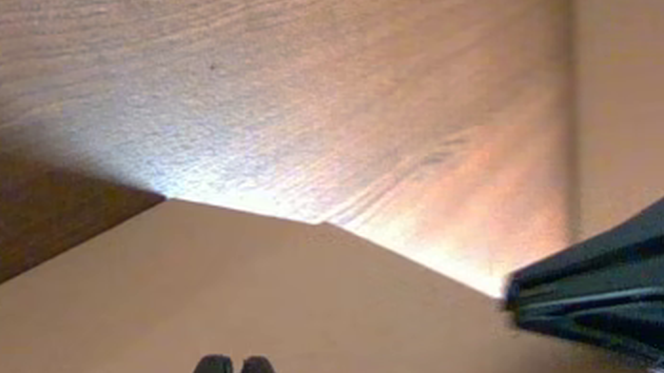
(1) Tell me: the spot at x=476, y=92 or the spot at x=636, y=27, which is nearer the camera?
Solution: spot at x=476, y=92
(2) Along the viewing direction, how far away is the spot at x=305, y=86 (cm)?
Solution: 41.2
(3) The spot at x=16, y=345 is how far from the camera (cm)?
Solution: 20.8
